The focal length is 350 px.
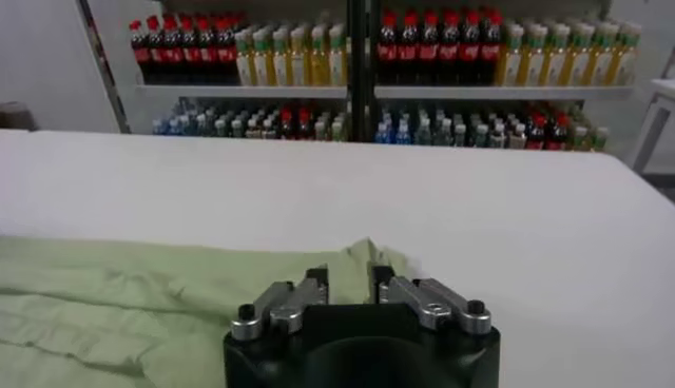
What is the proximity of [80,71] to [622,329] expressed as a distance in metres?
2.72

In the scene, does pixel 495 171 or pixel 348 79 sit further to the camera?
pixel 348 79

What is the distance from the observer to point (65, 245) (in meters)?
0.42

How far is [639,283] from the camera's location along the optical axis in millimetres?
354

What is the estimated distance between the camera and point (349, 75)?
3.957 feet

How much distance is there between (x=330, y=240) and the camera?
42.6cm

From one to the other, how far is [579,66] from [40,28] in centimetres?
272.3

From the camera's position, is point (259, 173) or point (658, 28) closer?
point (259, 173)

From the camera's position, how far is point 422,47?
1.23 meters

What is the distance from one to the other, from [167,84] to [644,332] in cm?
156.0

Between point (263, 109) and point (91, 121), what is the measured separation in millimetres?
1471

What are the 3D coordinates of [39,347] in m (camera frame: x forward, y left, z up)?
(0.305, 0.265, -0.131)

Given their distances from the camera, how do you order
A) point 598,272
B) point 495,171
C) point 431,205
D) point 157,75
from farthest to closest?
point 157,75 > point 495,171 > point 431,205 > point 598,272

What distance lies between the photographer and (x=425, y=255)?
39.8 centimetres

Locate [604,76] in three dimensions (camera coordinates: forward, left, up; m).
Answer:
(1.182, -0.898, 0.414)

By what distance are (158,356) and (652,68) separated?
1507 mm

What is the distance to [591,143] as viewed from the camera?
128.9 centimetres

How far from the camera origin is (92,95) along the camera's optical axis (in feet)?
7.16

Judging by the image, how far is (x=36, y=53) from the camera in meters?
2.08

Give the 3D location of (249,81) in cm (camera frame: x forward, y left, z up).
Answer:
(136.2, 36.0, 45.4)

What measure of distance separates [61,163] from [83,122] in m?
2.09

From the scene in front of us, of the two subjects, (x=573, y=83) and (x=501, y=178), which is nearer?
(x=501, y=178)

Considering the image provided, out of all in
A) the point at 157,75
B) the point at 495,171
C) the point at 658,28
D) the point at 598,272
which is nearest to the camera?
the point at 598,272
